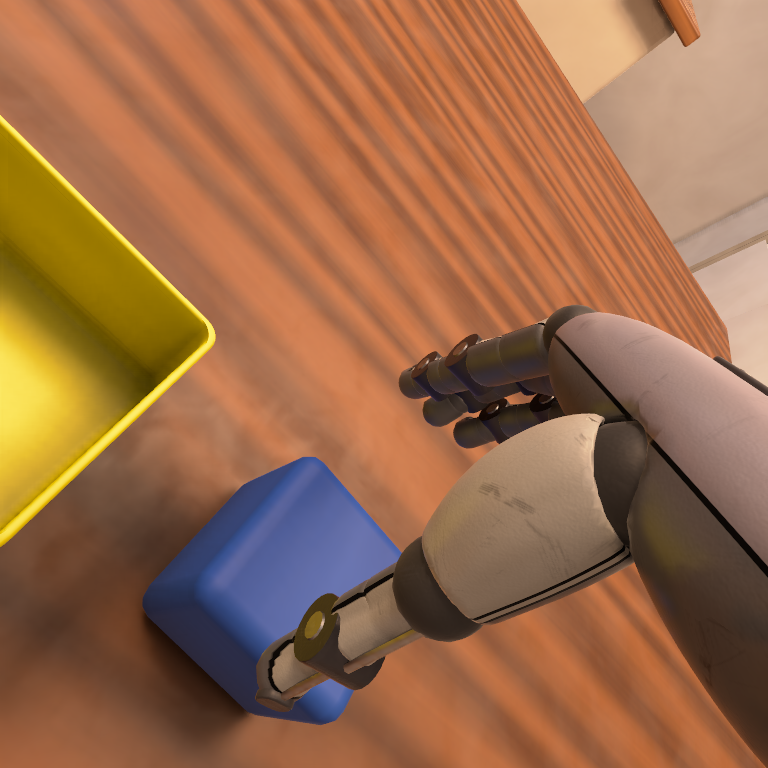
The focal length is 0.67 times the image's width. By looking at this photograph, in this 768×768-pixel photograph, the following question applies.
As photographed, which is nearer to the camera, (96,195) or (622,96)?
(96,195)

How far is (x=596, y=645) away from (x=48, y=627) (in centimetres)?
36.0

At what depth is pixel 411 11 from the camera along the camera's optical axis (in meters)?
0.573

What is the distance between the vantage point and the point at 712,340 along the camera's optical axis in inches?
38.55

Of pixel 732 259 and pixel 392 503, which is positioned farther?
pixel 732 259

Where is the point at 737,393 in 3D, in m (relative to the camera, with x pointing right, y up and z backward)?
(0.049, -0.001, -0.072)

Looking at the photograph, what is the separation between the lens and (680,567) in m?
0.061

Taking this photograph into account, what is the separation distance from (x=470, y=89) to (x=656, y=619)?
0.586 metres

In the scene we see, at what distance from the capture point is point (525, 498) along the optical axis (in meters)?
0.078

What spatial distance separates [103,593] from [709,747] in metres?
0.511

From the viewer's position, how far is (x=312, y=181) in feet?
1.168

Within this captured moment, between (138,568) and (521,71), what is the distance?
2.725ft

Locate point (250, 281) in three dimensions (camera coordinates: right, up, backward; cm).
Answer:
(-7.4, 5.7, -28.9)

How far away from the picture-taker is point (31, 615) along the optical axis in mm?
176

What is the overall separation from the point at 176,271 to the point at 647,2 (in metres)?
1.853

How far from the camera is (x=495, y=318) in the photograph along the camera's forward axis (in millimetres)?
458

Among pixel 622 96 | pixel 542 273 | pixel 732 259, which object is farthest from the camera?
pixel 622 96

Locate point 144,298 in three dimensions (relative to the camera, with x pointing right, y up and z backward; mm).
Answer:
(-89, 32, -194)

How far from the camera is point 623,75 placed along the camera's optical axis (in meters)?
2.997

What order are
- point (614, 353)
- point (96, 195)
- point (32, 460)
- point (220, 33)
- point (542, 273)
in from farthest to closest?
point (542, 273) → point (220, 33) → point (96, 195) → point (32, 460) → point (614, 353)

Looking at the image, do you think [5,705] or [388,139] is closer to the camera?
[5,705]

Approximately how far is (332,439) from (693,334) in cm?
83.7

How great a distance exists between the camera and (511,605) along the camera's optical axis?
8.3 centimetres
